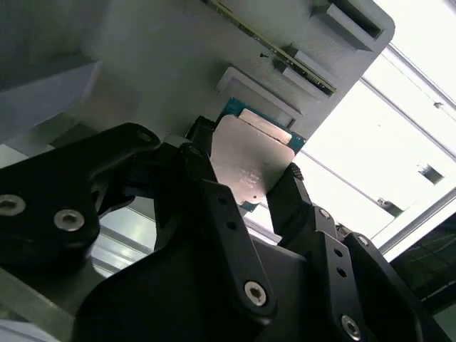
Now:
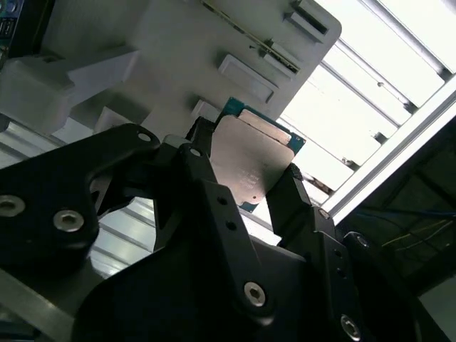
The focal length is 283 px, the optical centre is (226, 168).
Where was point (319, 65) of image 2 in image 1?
[360, 82]
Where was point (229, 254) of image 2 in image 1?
on the gripper
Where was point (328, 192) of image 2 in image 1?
hidden
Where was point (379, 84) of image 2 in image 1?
[436, 105]
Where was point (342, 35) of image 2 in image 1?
[393, 39]
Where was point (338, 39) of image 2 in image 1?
[388, 45]
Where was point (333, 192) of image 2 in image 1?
hidden
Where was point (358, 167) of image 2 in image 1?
[400, 211]
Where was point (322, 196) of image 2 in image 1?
hidden
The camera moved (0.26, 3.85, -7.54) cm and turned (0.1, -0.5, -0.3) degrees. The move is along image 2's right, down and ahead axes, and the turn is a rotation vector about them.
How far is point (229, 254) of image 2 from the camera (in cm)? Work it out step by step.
Same point in image 1: it moves with the camera, so can't triangulate
Depth by eye ~ 7.0 cm
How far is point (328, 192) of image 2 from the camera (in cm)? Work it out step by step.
Same point in image 1: hidden, so can't triangulate
Depth by eye ~ 32.9 cm
